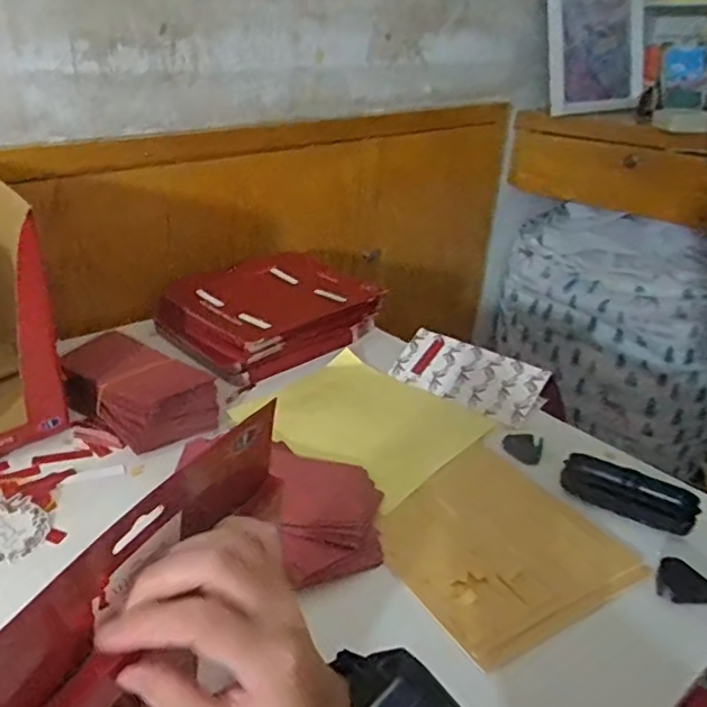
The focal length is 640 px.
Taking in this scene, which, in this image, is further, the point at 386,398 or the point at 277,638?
the point at 386,398

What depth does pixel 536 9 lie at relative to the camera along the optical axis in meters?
1.396

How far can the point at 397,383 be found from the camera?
0.829m

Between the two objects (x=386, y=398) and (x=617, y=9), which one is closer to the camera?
(x=386, y=398)

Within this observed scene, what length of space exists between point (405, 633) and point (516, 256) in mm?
1222

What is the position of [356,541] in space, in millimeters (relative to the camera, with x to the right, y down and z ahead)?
(0, 155, 546)

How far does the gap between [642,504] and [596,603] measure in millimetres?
145

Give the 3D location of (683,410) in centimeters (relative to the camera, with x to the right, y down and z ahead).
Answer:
(69.7, 11.8, 149.3)

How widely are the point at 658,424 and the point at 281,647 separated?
1.421 meters

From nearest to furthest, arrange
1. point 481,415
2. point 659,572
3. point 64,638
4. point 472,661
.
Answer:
point 64,638 → point 472,661 → point 659,572 → point 481,415

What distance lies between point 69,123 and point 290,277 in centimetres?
37.3

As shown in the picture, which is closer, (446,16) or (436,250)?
(446,16)

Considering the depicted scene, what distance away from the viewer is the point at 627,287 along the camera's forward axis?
139.9cm

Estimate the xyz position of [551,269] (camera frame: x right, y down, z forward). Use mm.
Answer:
(439, -194, 1514)

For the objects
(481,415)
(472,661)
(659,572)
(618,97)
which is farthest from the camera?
(618,97)

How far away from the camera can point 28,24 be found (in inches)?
28.01

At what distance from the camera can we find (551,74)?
140.8 centimetres

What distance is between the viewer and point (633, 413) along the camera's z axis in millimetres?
1502

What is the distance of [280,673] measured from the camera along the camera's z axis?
26.1 centimetres

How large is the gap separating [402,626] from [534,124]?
1.297 meters

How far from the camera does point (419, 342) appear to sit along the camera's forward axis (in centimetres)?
85.7

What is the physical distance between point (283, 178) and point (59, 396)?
1.899 feet

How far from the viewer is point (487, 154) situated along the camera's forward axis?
141.3cm
